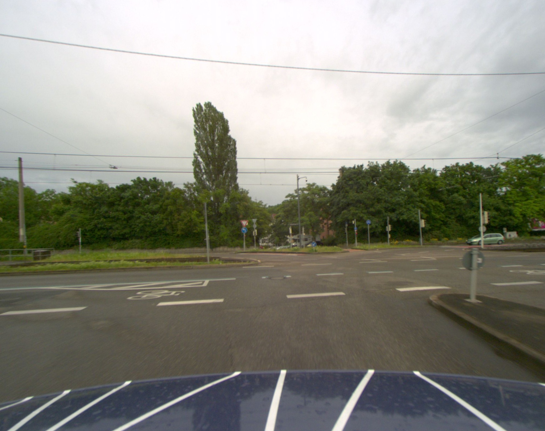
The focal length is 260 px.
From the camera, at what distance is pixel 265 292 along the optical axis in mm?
7225

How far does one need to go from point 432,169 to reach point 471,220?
1036 cm

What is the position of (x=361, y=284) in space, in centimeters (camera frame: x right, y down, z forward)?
(290, 226, 812)

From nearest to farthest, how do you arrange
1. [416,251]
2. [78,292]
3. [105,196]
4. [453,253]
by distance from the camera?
[78,292] < [453,253] < [416,251] < [105,196]

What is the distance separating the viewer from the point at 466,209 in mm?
42575

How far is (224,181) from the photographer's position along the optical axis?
146ft

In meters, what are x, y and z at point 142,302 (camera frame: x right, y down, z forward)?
(-3.37, 2.26, 6.70)

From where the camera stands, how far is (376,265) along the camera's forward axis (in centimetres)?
1292

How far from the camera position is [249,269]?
12662 millimetres

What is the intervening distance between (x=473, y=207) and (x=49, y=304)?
174 ft

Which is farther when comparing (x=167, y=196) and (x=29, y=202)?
(x=29, y=202)

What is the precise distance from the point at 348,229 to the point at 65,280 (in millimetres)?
36342

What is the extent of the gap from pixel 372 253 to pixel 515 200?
41.6 meters

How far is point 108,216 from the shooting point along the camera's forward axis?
3499 cm

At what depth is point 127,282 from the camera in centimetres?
969

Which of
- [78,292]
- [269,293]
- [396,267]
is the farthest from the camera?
[396,267]

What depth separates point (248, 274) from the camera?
1083 cm

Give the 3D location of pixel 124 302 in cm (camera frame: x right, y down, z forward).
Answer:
(-379, 226, 665)

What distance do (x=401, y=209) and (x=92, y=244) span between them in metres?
43.6

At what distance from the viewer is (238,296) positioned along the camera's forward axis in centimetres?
695

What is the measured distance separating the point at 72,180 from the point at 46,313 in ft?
127

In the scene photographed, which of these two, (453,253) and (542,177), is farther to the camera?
(542,177)

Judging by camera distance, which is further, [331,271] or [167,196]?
[167,196]
